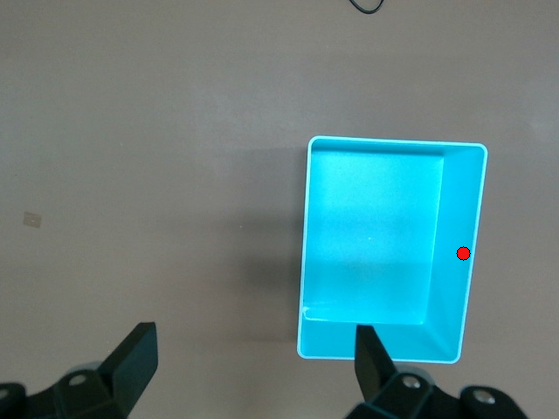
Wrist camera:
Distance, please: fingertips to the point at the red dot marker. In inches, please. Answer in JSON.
{"value_in": 16.8}

